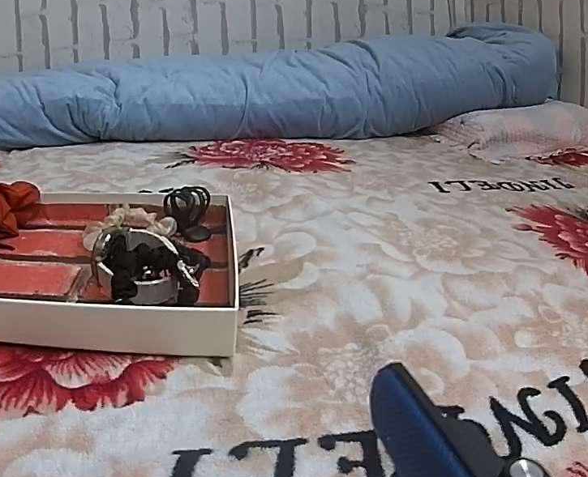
Is the surface at (226, 410) or is the pink pillow located at (535, 132) the farther one from the camera? Reply in plain English.
Answer: Checking the surface at (226, 410) against the pink pillow located at (535, 132), the farther from the camera turns out to be the pink pillow located at (535, 132).
Is the surface at (194, 120) or is the surface at (216, 471) the farther one from the camera? Reply in plain English.
Answer: Checking the surface at (194, 120) against the surface at (216, 471), the farther from the camera turns out to be the surface at (194, 120).
Is the surface at (65, 272) or is the surface at (338, 96) the farther one from the camera? Reply in plain English.
Answer: Checking the surface at (65, 272) against the surface at (338, 96), the farther from the camera turns out to be the surface at (338, 96).
Is the surface at (139, 15) or is the surface at (505, 140) the farther one from the camera? Reply in plain English.
Answer: Checking the surface at (139, 15) against the surface at (505, 140), the farther from the camera turns out to be the surface at (139, 15).
Distance, the pink pillow located at (535, 132) to the surface at (505, 140) (cm)? Reply in plain English.
Answer: Taking depth into account, the pink pillow located at (535, 132) and the surface at (505, 140) are 8.6 cm apart.
If you measured straight from the surface at (194, 120) to the surface at (226, 410) with a ruler, what would you get (cm)? Reply in plain English.
Answer: The real-world distance between the surface at (194, 120) and the surface at (226, 410) is approximately 72.5 cm.
